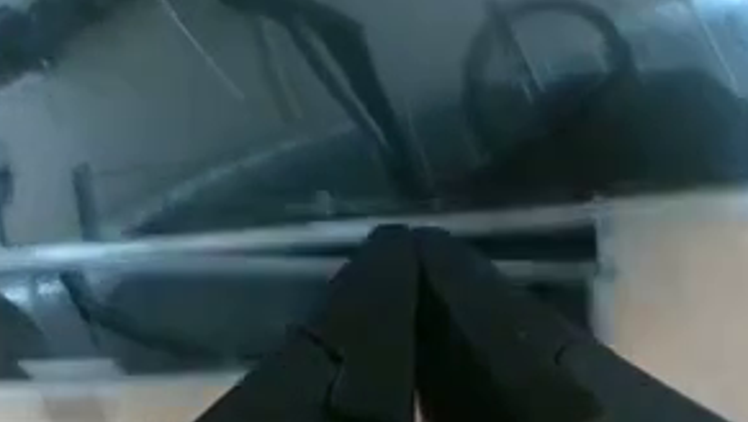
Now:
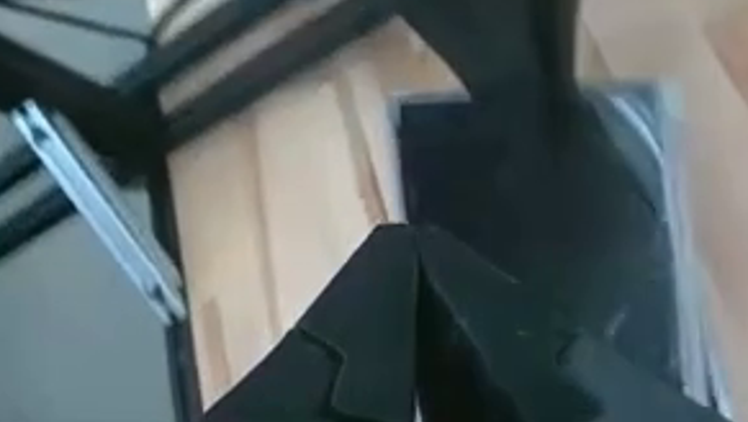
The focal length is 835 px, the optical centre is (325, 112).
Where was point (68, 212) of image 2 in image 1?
out of view
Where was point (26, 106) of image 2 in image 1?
out of view
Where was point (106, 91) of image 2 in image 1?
out of view
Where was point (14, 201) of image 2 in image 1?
out of view
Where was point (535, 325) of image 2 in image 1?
on the gripper
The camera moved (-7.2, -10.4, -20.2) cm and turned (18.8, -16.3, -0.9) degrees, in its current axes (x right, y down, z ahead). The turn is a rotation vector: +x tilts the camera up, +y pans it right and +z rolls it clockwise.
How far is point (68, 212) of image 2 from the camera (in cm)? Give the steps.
Same point in image 1: out of view, so can't triangulate
Depth by eye ≈ 59.1 cm
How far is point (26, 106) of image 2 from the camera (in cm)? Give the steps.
Same point in image 1: out of view, so can't triangulate
Depth by eye ≈ 47.7 cm
